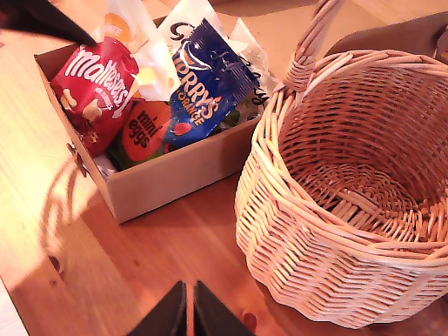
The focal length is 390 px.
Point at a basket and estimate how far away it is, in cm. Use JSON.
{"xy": [346, 193], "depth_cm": 38.9}
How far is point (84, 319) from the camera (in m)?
0.323
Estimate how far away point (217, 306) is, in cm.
10.9
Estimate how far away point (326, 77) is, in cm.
32.8
